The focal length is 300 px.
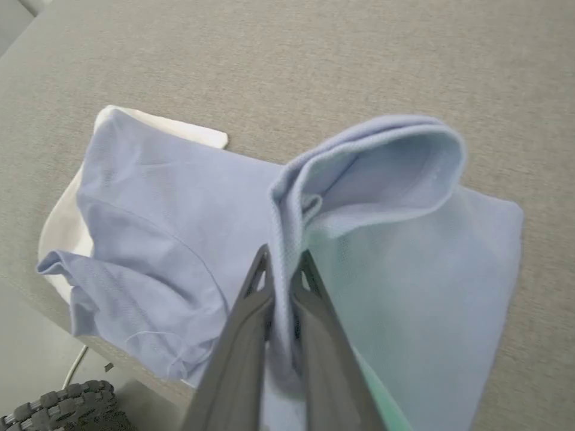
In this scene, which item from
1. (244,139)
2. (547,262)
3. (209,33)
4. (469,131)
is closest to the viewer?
(547,262)

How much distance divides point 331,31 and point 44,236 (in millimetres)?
317

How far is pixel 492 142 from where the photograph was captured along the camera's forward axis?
19.7 cm

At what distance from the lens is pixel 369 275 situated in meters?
0.175

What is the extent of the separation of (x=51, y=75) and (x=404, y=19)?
1.365 ft

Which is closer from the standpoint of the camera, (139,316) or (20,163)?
(139,316)

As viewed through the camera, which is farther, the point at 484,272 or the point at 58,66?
the point at 58,66

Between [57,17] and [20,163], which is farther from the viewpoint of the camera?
[57,17]

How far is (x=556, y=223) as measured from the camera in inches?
6.67

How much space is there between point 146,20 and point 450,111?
37.1 centimetres

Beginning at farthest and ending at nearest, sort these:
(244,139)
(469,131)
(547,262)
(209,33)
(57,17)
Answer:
1. (57,17)
2. (209,33)
3. (244,139)
4. (469,131)
5. (547,262)

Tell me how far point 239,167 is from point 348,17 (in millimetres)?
184

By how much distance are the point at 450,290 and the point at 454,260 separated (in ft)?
0.059

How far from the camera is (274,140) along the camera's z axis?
23.6 centimetres

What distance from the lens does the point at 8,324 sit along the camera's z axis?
0.765m

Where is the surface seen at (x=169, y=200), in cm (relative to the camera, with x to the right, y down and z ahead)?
(-8.3, -1.0, 21.1)

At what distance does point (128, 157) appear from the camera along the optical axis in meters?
0.222

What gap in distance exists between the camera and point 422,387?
6.19 inches

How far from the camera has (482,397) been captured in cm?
15.2

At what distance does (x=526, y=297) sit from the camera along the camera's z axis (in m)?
0.160

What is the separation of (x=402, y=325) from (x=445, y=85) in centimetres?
17.5

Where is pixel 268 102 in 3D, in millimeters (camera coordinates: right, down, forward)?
(-16, -94, 254)

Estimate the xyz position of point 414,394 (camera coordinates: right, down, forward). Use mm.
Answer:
(70, 99, 156)
